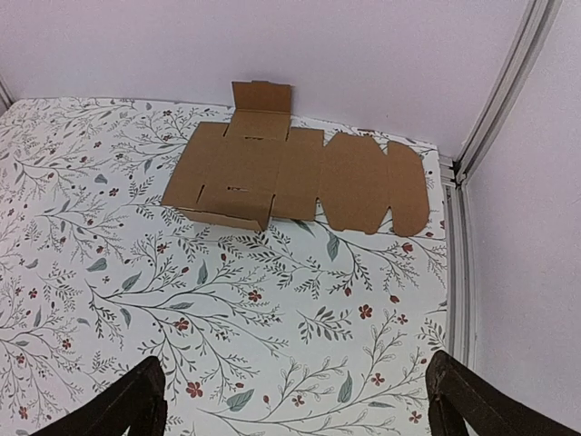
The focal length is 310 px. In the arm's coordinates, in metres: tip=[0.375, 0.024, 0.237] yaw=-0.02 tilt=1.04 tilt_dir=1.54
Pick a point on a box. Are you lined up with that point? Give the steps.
Box: at (255, 168)
Spot straight below the gripper: (291, 395)
Error right in the picture ≈ -0.048 m
Error up in the picture ≈ 0.304 m
Picture right, in the arm's axes = (cos(yaw), sin(yaw)) = (cos(-0.02), sin(-0.02)) = (1.000, -0.020)
Picture up, in the arm's axes = (-sin(yaw), cos(yaw)) = (0.020, 1.000)
Move = error right × picture right + error up × picture up = -0.048 × (1.000, -0.020) + 0.304 × (0.020, 1.000) = (-0.042, 0.305) m
Target = tip + move = (0.375, 0.024) + (-0.042, 0.305) = (0.333, 0.329) m
Distance to move = √((-0.042)² + 0.305²) = 0.308 m
Lined up (within 0.02 m)? 0.308 ≥ 0.02, so no
